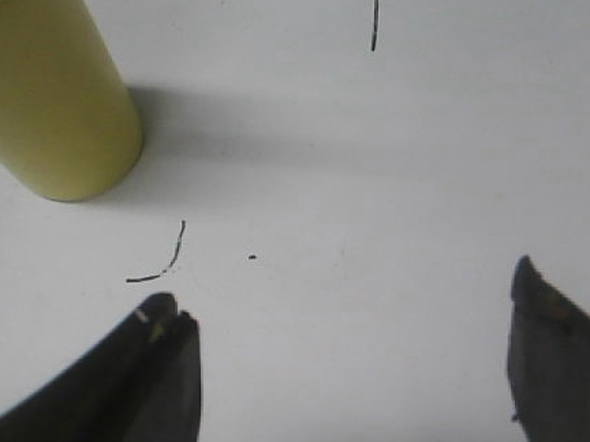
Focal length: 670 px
Operator: What's the fingertip-to-target distance if the target is the bottle?
(a) 409 millimetres
(b) 250 millimetres
(c) 153 millimetres
(d) 670 millimetres
Robot: c
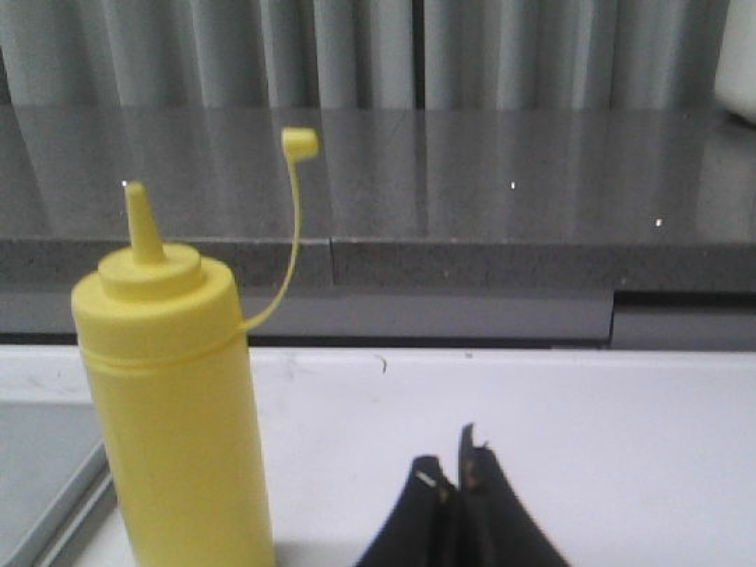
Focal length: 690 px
Operator: What's the fingertip-to-target distance if the target is the bottle?
(a) 70 millimetres
(b) 181 millimetres
(c) 112 millimetres
Robot: b
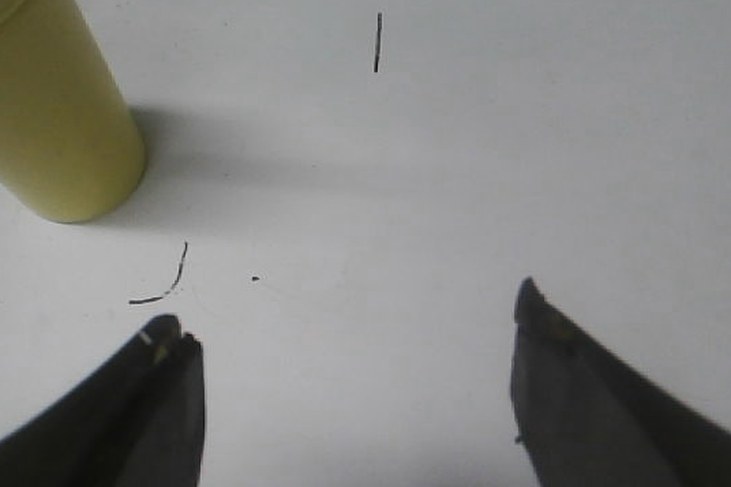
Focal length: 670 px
Operator: What's the fingertip-to-target distance if the target is the bottle?
(a) 98 millimetres
(b) 238 millimetres
(c) 63 millimetres
(d) 153 millimetres
Robot: d
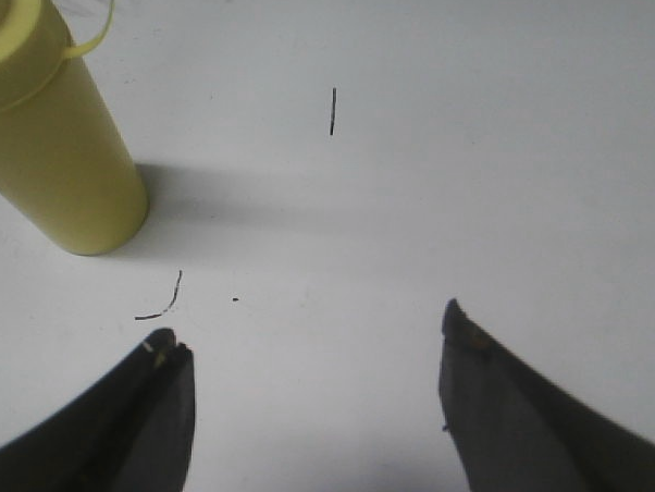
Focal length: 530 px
Operator: What's the fingertip-to-target distance if the target is the bottle?
(a) 267 millimetres
(b) 87 millimetres
(c) 153 millimetres
(d) 50 millimetres
Robot: c
